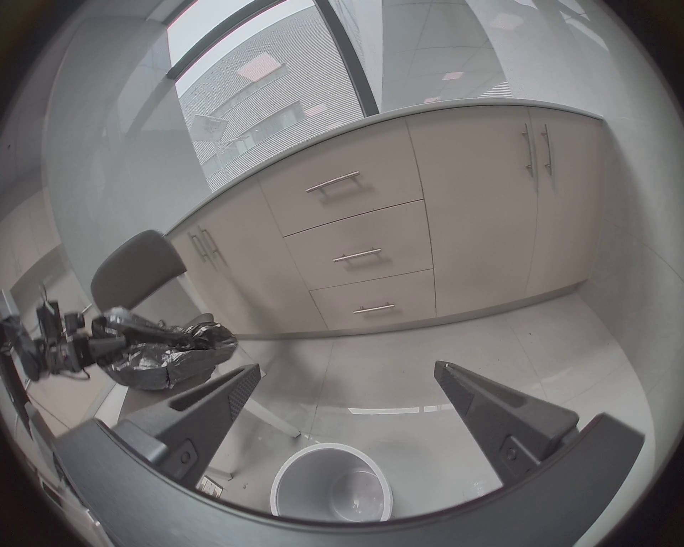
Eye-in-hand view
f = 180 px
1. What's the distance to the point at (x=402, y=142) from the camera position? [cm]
about 38.9 cm
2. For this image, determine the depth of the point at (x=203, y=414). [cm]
about 4.4 cm
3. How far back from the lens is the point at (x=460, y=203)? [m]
about 0.436 m
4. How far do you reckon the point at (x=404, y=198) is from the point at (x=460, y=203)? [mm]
about 160 mm
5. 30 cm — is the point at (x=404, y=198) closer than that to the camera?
no
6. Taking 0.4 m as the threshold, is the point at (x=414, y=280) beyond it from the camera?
yes
